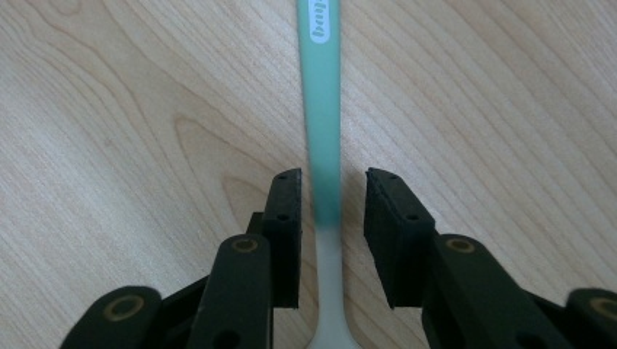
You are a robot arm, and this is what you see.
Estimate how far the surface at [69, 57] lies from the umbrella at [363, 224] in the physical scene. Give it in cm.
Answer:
The camera can't see the umbrella from here.
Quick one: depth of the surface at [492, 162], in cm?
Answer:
11.9 cm.
